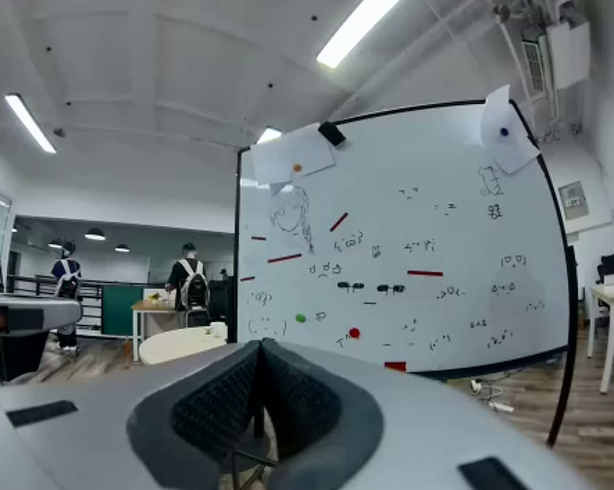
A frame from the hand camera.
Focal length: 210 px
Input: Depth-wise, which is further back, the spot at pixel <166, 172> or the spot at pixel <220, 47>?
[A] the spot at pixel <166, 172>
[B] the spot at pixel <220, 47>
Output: A
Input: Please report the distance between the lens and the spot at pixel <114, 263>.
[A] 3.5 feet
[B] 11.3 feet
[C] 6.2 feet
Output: B
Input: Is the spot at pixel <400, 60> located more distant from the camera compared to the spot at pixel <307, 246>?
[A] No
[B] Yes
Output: B
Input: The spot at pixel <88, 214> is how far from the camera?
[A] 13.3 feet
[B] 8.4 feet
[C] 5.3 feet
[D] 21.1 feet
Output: B
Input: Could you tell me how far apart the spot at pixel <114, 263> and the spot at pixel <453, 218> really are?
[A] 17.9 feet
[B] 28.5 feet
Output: A
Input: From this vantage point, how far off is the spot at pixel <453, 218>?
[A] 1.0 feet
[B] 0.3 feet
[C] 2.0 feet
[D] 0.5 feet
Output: C
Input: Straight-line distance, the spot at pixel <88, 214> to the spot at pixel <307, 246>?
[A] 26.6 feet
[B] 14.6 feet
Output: B
